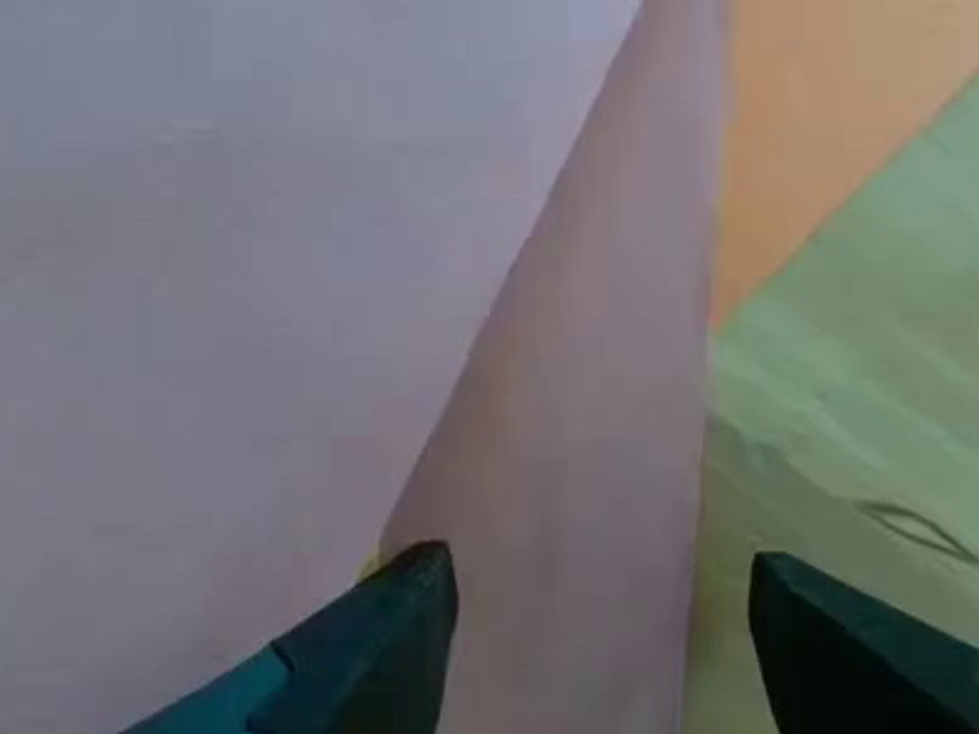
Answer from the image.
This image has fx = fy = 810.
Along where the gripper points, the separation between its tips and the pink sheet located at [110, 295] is 0.006 metres.
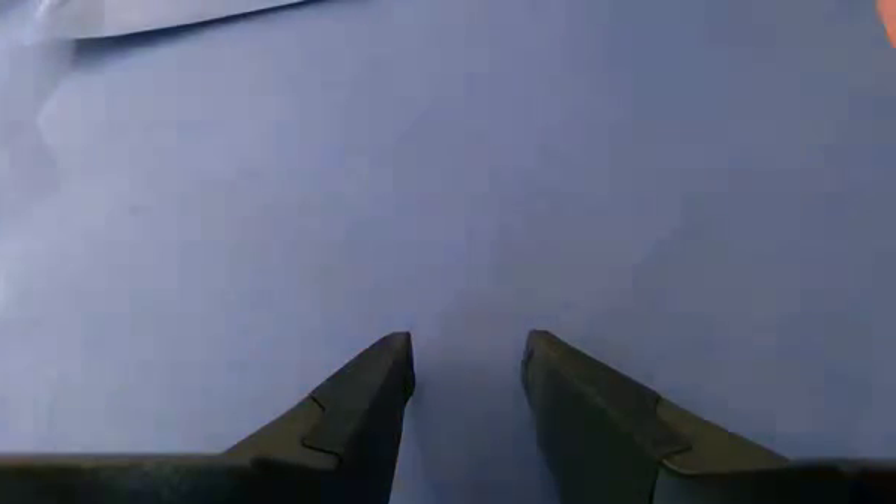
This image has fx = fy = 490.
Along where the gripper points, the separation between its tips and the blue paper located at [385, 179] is 0.043 metres.
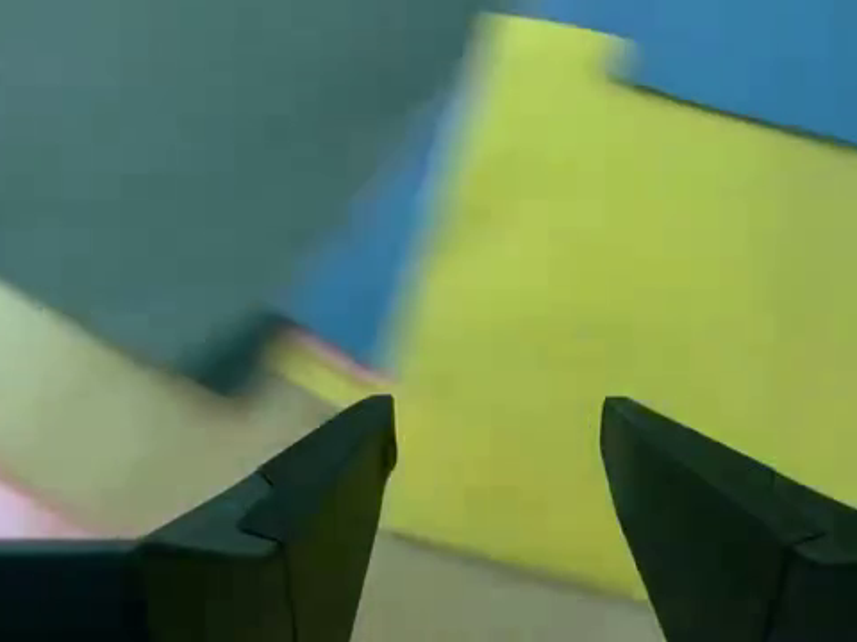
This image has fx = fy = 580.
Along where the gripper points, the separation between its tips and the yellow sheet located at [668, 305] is 0.104 metres.
